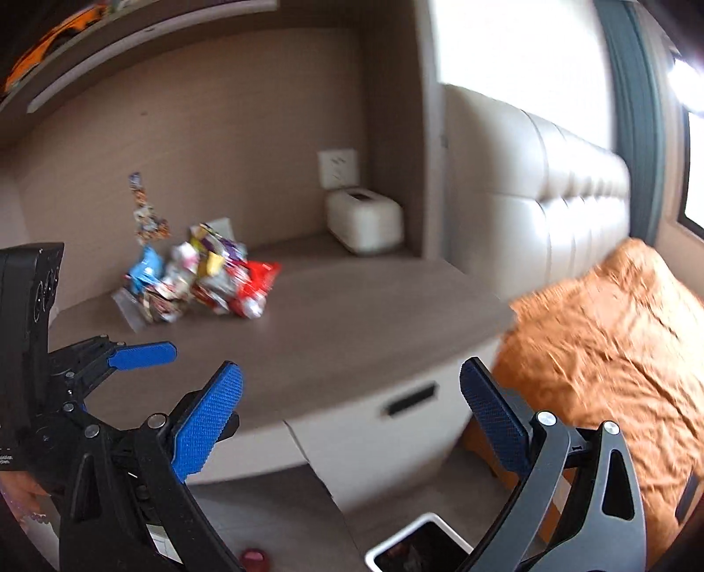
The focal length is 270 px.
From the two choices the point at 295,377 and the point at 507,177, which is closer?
the point at 295,377

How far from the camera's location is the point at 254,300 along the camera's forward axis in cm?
35.5

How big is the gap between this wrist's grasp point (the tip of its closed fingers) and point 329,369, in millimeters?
157

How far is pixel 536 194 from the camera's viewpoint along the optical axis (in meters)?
0.582

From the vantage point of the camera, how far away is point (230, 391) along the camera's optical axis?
97mm

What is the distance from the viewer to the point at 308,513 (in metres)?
0.678

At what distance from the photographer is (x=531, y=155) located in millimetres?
524

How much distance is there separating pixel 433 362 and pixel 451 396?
0.512 feet

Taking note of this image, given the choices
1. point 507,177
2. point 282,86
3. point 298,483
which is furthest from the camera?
point 298,483

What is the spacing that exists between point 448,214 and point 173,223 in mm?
645

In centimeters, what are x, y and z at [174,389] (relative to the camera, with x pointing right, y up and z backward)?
(-20.4, -11.6, -24.7)

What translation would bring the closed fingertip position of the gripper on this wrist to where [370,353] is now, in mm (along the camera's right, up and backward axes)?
(20, -35, -164)

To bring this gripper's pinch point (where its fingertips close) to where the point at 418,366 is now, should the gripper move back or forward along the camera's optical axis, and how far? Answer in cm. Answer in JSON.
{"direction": "forward", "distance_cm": 14.6}

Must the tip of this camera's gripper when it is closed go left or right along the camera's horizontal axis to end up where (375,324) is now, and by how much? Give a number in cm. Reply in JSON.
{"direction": "right", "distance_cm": 2.9}

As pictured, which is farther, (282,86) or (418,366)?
(282,86)

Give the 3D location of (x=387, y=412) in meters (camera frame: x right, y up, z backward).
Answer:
(0.048, -0.165, -0.332)

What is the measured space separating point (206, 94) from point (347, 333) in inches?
20.68

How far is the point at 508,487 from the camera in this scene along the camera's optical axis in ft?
1.852

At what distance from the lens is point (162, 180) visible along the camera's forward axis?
1.397 feet

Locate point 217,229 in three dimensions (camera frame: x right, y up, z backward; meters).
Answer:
(-0.286, 0.127, -0.520)

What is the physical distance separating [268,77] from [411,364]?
1.877 ft

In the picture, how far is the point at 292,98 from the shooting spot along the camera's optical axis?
446 millimetres

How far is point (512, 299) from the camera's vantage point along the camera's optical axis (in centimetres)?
64.6

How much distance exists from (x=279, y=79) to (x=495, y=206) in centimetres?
55.8

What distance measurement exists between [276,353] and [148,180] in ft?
1.517

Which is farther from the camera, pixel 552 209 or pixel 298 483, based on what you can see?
pixel 298 483

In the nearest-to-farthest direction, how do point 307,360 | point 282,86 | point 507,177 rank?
point 307,360
point 282,86
point 507,177
